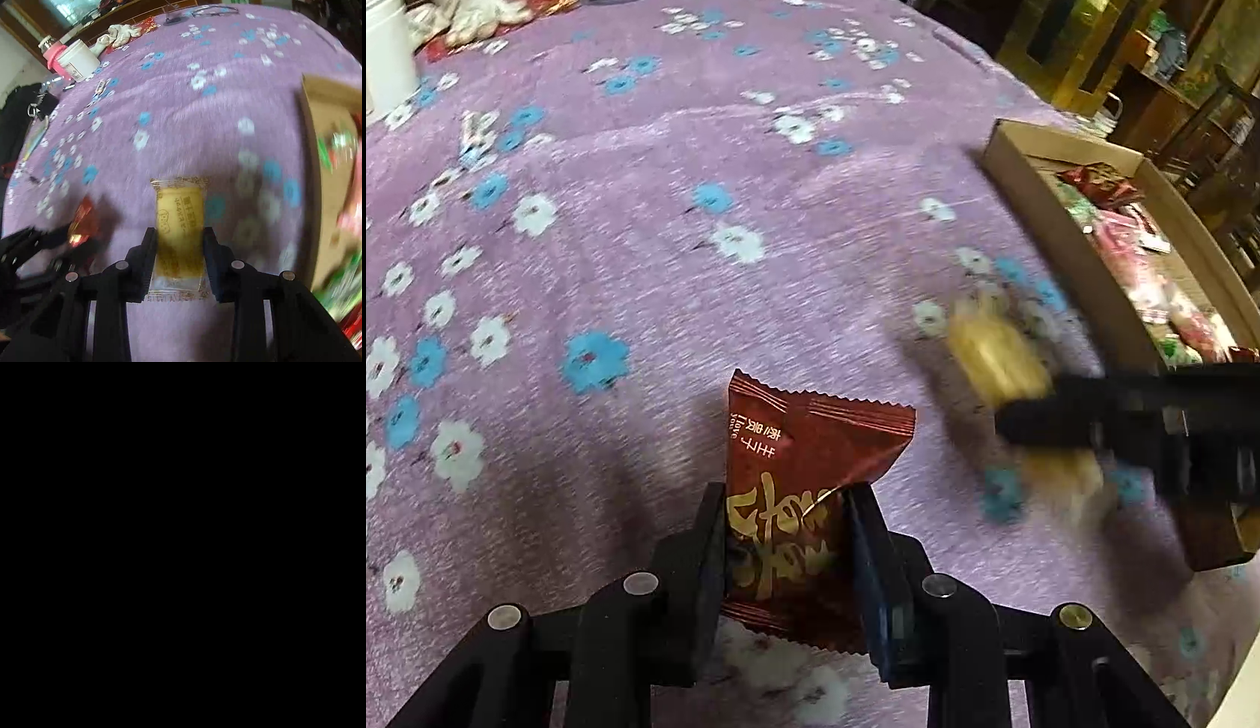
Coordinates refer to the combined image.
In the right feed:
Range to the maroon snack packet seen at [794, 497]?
10.6 centimetres
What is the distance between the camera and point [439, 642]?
8.8 centimetres
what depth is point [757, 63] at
30.4 centimetres
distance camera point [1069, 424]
12.0 centimetres
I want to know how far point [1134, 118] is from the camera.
183.3 centimetres
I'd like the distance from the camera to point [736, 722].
10.3 centimetres
